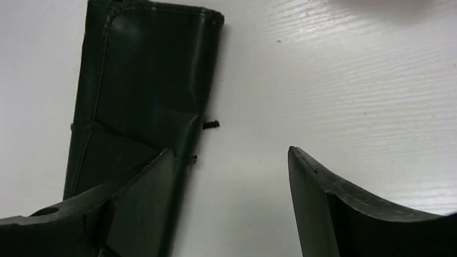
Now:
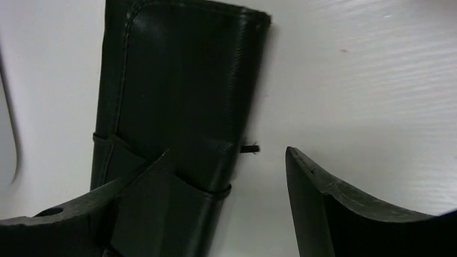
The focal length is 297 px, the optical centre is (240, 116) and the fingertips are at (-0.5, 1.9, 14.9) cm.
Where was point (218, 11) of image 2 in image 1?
[183, 12]
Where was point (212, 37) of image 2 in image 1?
[179, 31]
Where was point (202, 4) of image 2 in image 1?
[169, 7]
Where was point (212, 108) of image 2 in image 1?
[180, 89]
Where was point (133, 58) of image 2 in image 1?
[111, 53]
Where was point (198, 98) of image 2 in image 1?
[168, 82]
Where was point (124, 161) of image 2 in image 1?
[102, 143]
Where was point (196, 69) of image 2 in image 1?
[165, 58]
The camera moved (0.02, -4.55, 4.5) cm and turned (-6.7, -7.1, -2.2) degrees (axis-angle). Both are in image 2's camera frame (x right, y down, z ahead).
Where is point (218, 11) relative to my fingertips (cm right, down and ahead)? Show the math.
Same point in image 1: (183, 12)
Lens distortion: small
Corrected for the turn = (183, 12) rotated by (6.7, 7.1, 2.2) degrees = (223, -28)
Shift in y = -28 - 11 = -39 px
Pixels from centre = -28 - 116 = -144 px
Depth = (focal length * move down - pixels from centre * move ahead) / shift = (297 * (-4.55) - (-144) * 4.5) / (-39) = (-1351.35 - (-648)) / (-39) = -703.35 / (-39) = 18.0 cm
Right of the camera = (x - centre x) * depth / focal length = (218 - 240) * 18.0 / 297 = -1.3 cm
Down from the camera = (y - centre y) * depth / focal length = (11 - 116) * 18.0 / 297 = -6.4 cm
Offset = (right, down, depth) - fingertips = (-1.3, -6.4, 18.0) - (-0.5, 1.9, 14.9) = (-0.8, -8.3, 3.1) cm
Would closing now pinch that exact spot? no
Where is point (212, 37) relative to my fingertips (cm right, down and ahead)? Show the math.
Same point in image 1: (179, 31)
Lens distortion: small
Corrected for the turn = (179, 31) rotated by (6.7, 7.1, 2.2) degrees = (219, -8)
Shift in y = -8 - 37 = -45 px
Pixels from centre = -8 - 116 = -124 px
Depth = (focal length * move down - pixels from centre * move ahead) / shift = (297 * (-4.55) - (-124) * 4.5) / (-45) = (-1351.35 - (-558)) / (-45) = -793.35 / (-45) = 17.6 cm
Right of the camera = (x - centre x) * depth / focal length = (212 - 240) * 17.6 / 297 = -1.7 cm
Down from the camera = (y - centre y) * depth / focal length = (37 - 116) * 17.6 / 297 = -4.7 cm
Offset = (right, down, depth) - fingertips = (-1.7, -4.7, 17.6) - (-0.5, 1.9, 14.9) = (-1.2, -6.6, 2.7) cm
Would closing now pinch that exact spot? no
